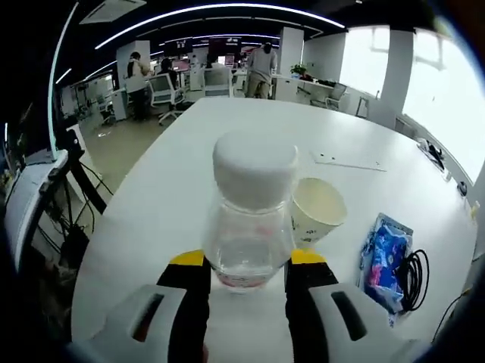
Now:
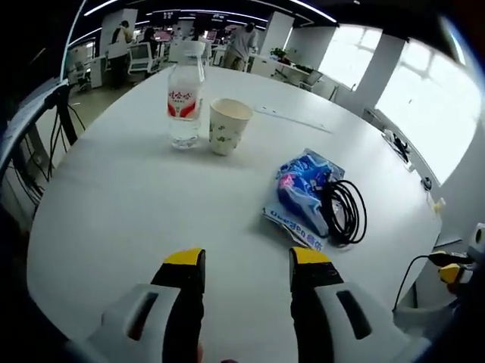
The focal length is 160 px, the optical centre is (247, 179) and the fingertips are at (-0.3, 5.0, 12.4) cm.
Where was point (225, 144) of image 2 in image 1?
[309, 242]
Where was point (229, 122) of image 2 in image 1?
[321, 227]
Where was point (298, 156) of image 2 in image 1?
[374, 225]
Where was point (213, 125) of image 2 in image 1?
[297, 224]
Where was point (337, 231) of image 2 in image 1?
[406, 301]
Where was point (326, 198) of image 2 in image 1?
[403, 277]
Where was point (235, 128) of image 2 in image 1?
[325, 230]
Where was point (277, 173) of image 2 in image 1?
[361, 260]
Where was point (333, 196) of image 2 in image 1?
[408, 271]
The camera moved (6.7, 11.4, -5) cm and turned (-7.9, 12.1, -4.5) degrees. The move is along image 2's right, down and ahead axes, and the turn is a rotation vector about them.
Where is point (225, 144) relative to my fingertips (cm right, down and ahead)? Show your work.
Match in image 1: (309, 242)
Lens distortion: too large to triangulate
Estimated depth: about 25.1 cm
Right of the camera = (x - centre x) * depth / focal length = (225 - 247) * 25.1 / 160 = -3.5 cm
Down from the camera = (y - centre y) * depth / focal length = (144 - 179) * 25.1 / 160 = -5.5 cm
From the fingertips = (right, down, depth) - fingertips = (-3.5, -5.5, 25.1) - (-0.3, 5.0, 12.4) = (-3.2, -10.5, 12.7) cm
Between the fingers? no
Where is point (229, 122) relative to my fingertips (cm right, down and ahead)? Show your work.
Match in image 1: (321, 227)
Lens distortion: too large to triangulate
Estimated depth: about 21.5 cm
Right of the camera: about -2.4 cm
Down from the camera: about -8.2 cm
From the fingertips = (right, down, depth) - fingertips = (-2.4, -8.2, 21.5) - (-0.3, 5.0, 12.4) = (-2.1, -13.2, 9.1) cm
Between the fingers? no
